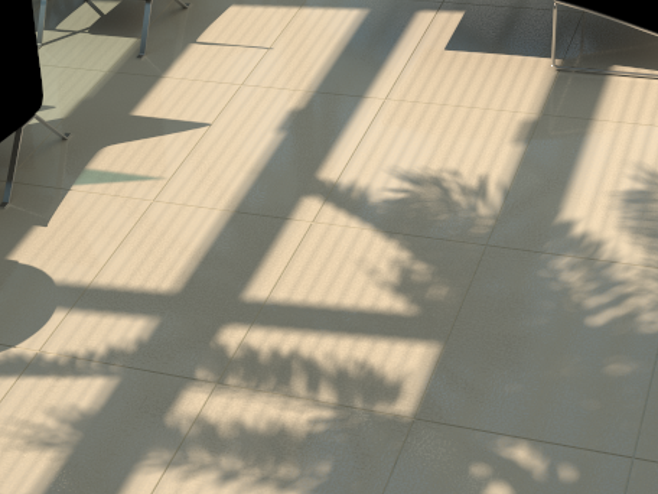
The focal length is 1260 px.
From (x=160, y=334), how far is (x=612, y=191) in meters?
2.18

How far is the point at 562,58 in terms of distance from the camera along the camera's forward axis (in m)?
6.88

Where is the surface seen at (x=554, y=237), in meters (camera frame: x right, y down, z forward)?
(1.00, -0.04, 5.60)

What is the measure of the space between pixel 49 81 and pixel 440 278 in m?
2.89

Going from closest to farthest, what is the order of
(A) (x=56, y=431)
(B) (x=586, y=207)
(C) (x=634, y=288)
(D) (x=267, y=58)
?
(A) (x=56, y=431)
(C) (x=634, y=288)
(B) (x=586, y=207)
(D) (x=267, y=58)

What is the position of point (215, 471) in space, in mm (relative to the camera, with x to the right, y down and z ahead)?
(-421, 833, 4609)

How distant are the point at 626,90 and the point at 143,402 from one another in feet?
10.2

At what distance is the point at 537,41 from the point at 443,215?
1.72m

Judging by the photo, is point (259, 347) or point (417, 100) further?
point (417, 100)

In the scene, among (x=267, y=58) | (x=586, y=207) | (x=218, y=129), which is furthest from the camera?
(x=267, y=58)

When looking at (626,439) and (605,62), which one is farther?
(605,62)

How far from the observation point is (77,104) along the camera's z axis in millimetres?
6941

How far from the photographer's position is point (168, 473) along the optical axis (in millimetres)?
4624

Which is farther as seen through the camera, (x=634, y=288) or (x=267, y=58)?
(x=267, y=58)

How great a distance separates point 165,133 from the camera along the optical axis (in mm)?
6608

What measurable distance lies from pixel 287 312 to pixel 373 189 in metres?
0.96

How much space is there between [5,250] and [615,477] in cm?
303

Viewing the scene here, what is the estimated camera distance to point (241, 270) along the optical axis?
5594 mm

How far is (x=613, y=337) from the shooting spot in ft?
16.5

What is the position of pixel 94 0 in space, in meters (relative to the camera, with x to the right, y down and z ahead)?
(-1.46, -1.52, 7.98)

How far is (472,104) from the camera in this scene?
6575 mm

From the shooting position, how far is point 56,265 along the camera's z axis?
5.75 meters

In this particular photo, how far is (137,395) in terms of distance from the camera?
4.99 meters
